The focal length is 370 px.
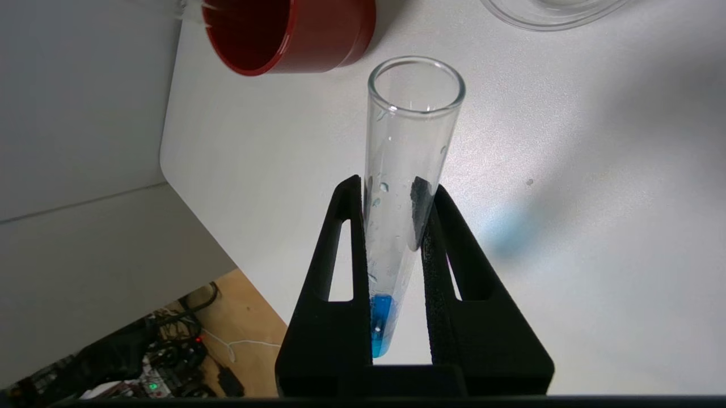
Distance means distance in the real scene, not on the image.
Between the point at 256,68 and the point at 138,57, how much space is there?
257 millimetres

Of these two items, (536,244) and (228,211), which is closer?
(536,244)

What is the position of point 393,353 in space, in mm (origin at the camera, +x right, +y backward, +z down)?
(32, -343, 143)

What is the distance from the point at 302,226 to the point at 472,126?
0.20 metres

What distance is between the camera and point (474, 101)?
239mm

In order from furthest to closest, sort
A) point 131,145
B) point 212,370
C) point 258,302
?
point 212,370
point 258,302
point 131,145

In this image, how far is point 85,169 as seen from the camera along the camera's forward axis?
1.418 ft

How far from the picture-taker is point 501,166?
9.45 inches

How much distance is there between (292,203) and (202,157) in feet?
0.50

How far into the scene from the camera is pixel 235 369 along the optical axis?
241.9 cm

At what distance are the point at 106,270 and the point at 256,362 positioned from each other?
187.6cm

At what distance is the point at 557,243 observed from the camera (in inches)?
9.11

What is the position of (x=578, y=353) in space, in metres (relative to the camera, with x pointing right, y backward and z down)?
(0.146, -0.241, 0.102)

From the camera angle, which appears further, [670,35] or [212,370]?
[212,370]

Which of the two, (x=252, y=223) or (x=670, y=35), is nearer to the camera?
(x=670, y=35)

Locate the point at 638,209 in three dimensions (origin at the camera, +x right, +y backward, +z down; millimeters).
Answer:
(155, -201, 5)

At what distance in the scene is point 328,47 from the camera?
23.0cm

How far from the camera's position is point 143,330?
2312 mm

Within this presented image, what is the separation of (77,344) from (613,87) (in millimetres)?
858

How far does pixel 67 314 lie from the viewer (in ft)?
1.90

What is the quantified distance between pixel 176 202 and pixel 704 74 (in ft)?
2.06

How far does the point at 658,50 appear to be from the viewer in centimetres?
18.0

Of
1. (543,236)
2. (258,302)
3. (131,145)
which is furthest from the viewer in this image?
(258,302)
